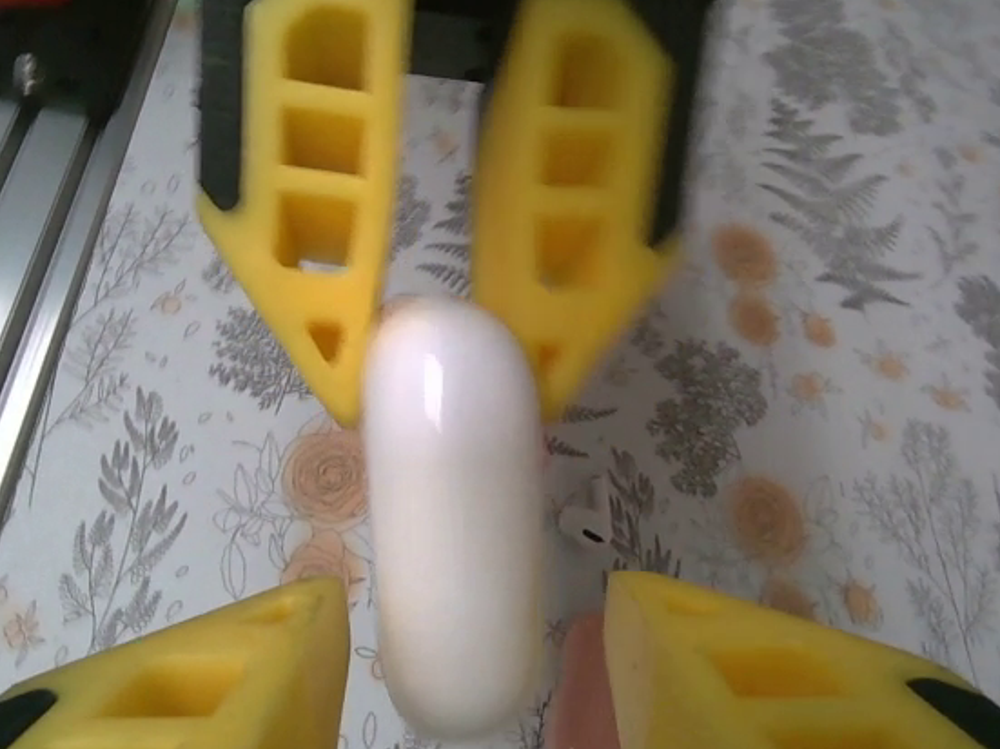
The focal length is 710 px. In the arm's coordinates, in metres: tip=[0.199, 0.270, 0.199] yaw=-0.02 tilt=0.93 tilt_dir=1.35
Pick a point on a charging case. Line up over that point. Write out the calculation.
Charging case: at (447, 521)
Spot straight below the gripper: (478, 608)
Gap right in the image ≈ -0.007 m
Gap up in the image ≈ 0.009 m
Image right, in the arm's axes = (cos(yaw), sin(yaw)) = (cos(-0.02), sin(-0.02)) = (1.000, -0.020)
Image up, in the arm's axes = (-sin(yaw), cos(yaw)) = (0.020, 1.000)
Move = gap right · image right + gap up · image up = -0.007 · (1.000, -0.020) + 0.009 · (0.020, 1.000) = (-0.007, 0.009) m
New position = tip + move = (0.199, 0.270) + (-0.007, 0.009) = (0.192, 0.279) m
Distance to move = √((-0.007)² + 0.009²) = 0.011 m
Already lined up (within 0.02 m)? 0.011 < 0.02, so yes
